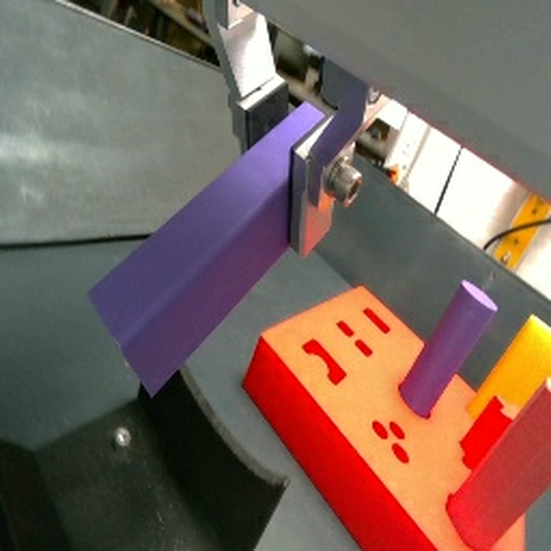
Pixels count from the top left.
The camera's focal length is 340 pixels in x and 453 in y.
depth at the surface at (125, 59) - 42.6 cm
distance the surface at (91, 313) to the surface at (304, 345) - 19.6 cm
closer to viewer the surface at (304, 345) vs the surface at (214, 95) - The surface at (304, 345)
farther object (the surface at (44, 356) | the surface at (91, 313)) - The surface at (91, 313)
